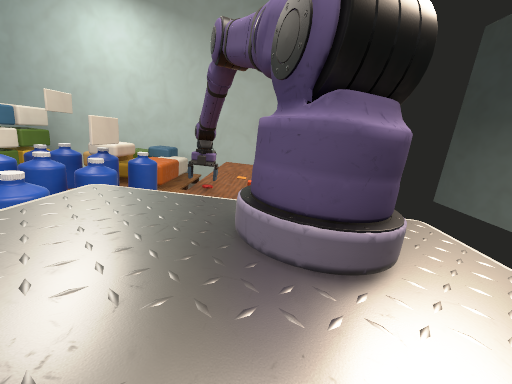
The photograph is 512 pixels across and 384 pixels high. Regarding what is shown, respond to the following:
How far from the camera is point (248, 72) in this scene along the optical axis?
14.301 ft

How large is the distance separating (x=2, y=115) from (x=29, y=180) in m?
2.599

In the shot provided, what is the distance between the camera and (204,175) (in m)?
4.834

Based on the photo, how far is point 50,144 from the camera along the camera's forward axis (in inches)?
188.25

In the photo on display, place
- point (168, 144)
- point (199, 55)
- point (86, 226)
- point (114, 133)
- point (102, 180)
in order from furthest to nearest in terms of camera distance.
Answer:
point (168, 144) → point (199, 55) → point (114, 133) → point (102, 180) → point (86, 226)

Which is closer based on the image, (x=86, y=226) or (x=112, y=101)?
(x=86, y=226)

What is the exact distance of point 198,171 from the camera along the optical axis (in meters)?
4.819

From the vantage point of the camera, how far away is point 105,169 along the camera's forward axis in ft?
6.758

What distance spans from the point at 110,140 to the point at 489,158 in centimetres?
603.1

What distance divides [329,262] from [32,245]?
9.68 inches

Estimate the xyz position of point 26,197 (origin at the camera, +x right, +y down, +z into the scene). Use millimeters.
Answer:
(-1252, 30, 1295)

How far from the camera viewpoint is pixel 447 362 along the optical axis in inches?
5.07

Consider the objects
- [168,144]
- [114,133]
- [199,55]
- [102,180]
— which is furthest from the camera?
[168,144]

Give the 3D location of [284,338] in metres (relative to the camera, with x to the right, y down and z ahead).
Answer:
(0.016, 0.082, 0.132)

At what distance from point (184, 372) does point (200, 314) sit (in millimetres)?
36

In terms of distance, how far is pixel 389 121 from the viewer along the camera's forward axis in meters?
0.205

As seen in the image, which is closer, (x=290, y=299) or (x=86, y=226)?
(x=290, y=299)

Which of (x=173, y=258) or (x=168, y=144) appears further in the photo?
(x=168, y=144)

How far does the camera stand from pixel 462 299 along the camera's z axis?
0.616ft

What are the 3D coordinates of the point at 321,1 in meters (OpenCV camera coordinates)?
(0.051, -0.147, 0.183)

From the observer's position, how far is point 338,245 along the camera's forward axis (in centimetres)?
19.5

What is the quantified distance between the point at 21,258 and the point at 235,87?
470.1 centimetres

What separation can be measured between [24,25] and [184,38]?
2911 mm
